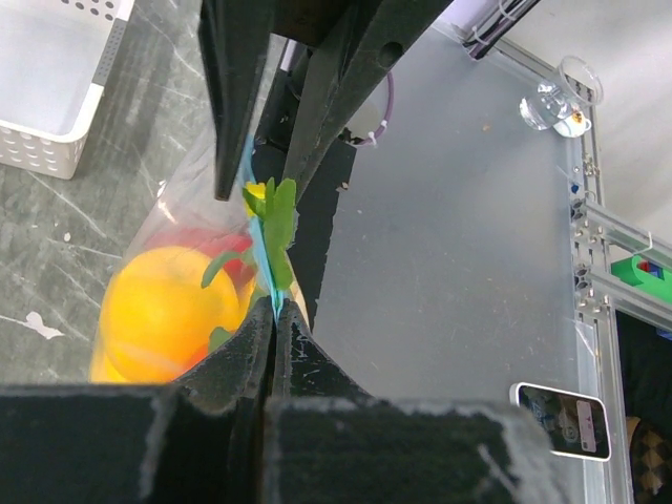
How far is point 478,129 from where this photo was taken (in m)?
0.713

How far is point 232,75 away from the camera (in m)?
0.149

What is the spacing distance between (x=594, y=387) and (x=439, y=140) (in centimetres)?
39.8

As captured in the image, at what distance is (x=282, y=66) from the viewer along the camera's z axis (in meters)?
0.576

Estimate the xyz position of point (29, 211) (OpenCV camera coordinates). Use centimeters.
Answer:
(-27.7, -3.7, 38.7)

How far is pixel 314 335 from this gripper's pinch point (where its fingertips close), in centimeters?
33.0

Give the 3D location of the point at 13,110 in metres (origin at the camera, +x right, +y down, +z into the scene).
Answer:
(-0.308, -0.135, 0.406)

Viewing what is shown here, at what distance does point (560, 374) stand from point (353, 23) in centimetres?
59.2

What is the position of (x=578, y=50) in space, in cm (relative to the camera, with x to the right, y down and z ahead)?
(48.9, -40.8, 95.6)

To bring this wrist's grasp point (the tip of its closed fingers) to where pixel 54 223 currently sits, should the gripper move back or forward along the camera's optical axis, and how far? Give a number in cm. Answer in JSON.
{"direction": "forward", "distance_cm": 24.4}

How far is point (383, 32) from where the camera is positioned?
0.147 meters

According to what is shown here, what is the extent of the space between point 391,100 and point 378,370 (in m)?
0.372

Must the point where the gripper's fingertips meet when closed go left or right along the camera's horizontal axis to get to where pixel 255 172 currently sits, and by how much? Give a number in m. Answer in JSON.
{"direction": "left", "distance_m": 0.073}

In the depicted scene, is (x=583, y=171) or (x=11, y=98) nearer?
(x=11, y=98)

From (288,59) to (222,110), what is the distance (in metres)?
0.462

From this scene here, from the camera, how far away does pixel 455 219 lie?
623 millimetres

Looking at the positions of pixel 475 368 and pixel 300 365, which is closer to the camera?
pixel 300 365

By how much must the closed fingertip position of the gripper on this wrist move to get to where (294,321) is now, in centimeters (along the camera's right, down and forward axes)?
(0.7, 0.0, -3.0)

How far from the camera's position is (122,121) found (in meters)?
0.456

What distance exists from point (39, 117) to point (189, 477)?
489mm

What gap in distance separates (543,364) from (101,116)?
0.606 m

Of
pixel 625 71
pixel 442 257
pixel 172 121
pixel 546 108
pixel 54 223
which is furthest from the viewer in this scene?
pixel 625 71

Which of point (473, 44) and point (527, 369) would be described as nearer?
point (527, 369)

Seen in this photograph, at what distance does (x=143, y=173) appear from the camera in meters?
0.448

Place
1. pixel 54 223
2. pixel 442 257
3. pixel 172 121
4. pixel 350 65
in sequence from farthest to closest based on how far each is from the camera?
1. pixel 442 257
2. pixel 172 121
3. pixel 54 223
4. pixel 350 65

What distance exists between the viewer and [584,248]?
0.725 metres

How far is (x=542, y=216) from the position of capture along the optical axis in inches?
27.95
